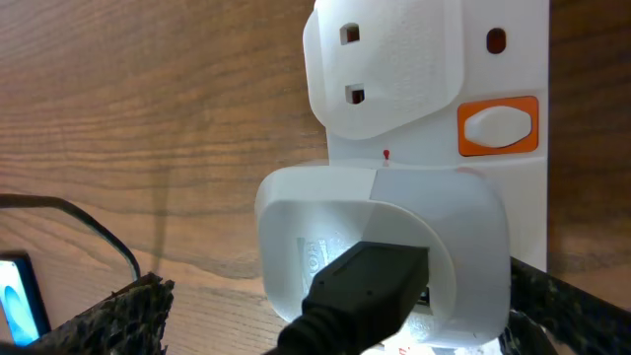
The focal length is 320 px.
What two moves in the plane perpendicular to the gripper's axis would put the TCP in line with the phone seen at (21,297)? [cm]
28.0 cm left / 16.1 cm down

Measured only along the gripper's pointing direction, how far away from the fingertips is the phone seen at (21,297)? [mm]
155 mm

